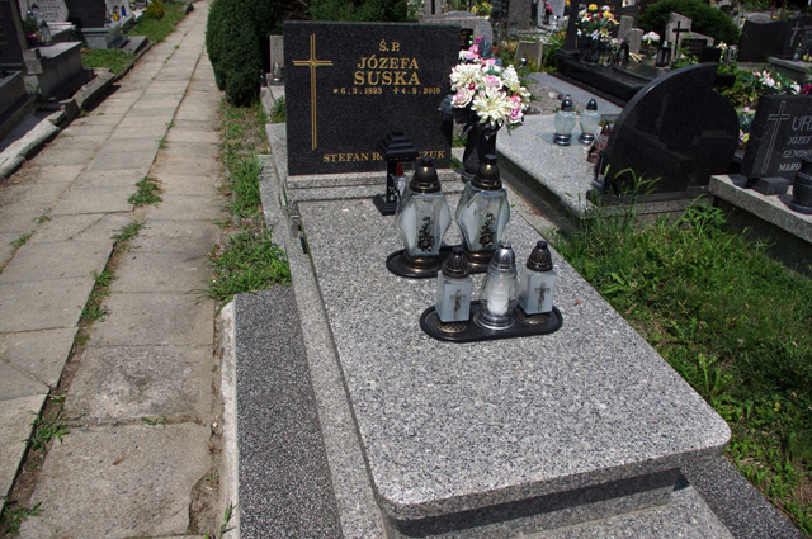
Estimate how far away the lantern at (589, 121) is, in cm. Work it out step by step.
Edge pixels: (590, 98), (589, 145)
Physical size: about 33.4 cm
Size in pixels = sqrt((590 - 589)^2 + (145 - 98)^2) = 47 px
Focal length: about 610 px
Depth = focal length * physical size / size in pixels = 610 * 33.4 / 47 = 433.5 cm
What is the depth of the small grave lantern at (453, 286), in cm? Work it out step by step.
Edge pixels: (458, 249), (451, 323)
Physical size: about 21.6 cm
Size in pixels = sqrt((458 - 451)^2 + (323 - 249)^2) = 74 px
Depth = focal length * physical size / size in pixels = 610 * 21.6 / 74 = 178.1 cm
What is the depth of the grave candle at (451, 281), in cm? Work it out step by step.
Edge pixels: (458, 249), (451, 323)
Physical size: about 21.6 cm
Size in pixels = sqrt((458 - 451)^2 + (323 - 249)^2) = 74 px
Depth = focal length * physical size / size in pixels = 610 * 21.6 / 74 = 178.1 cm
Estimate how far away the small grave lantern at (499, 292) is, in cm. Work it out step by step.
Edge pixels: (507, 243), (493, 330)
Physical size: about 26.3 cm
Size in pixels = sqrt((507 - 493)^2 + (330 - 243)^2) = 88 px
Depth = focal length * physical size / size in pixels = 610 * 26.3 / 88 = 182.3 cm
